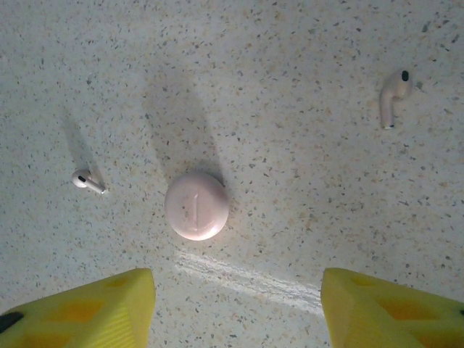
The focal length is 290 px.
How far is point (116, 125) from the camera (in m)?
0.243
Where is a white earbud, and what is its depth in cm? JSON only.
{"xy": [89, 181], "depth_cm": 24.6}
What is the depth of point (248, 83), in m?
0.198
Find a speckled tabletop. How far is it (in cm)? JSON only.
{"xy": [290, 43], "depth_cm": 18.5}
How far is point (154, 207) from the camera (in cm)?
23.4
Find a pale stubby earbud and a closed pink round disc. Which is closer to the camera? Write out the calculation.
Pale stubby earbud: at (393, 94), depth ~ 15.9 cm
Closed pink round disc: at (196, 206), depth ~ 19.5 cm
Comparison: 15.9 < 19.5
Closer to the camera: pale stubby earbud
